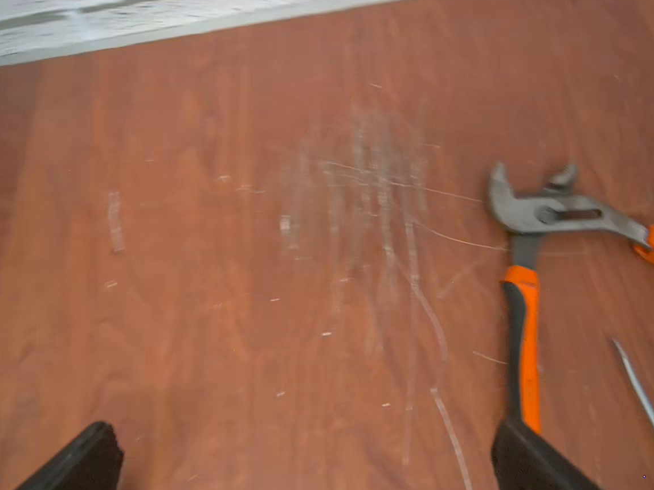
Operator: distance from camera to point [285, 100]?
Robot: 32.3 centimetres
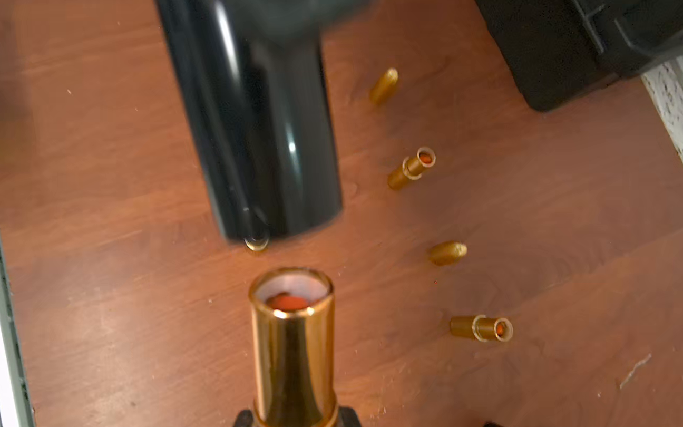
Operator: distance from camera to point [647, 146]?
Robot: 46.4 centimetres
